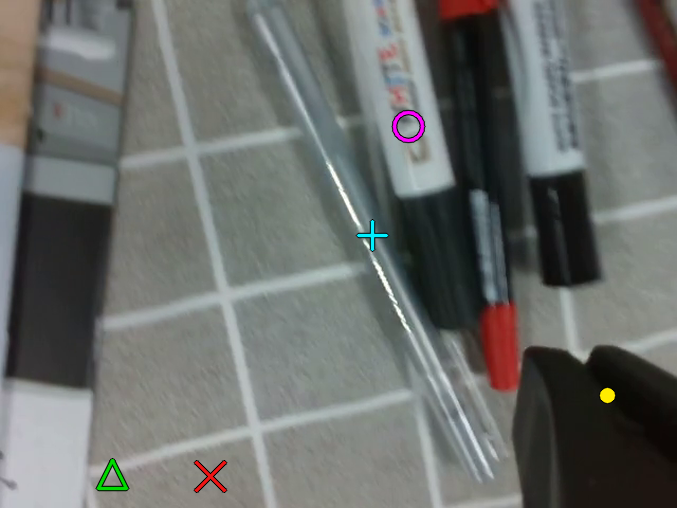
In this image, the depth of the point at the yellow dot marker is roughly 95 mm.
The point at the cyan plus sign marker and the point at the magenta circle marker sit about 30 mm from each other.
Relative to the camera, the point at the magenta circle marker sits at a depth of 161 mm.
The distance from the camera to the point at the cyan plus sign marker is 172 mm.
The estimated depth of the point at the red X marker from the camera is 181 mm.
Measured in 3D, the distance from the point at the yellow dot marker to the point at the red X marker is 121 mm.
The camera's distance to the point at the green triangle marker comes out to 178 mm.
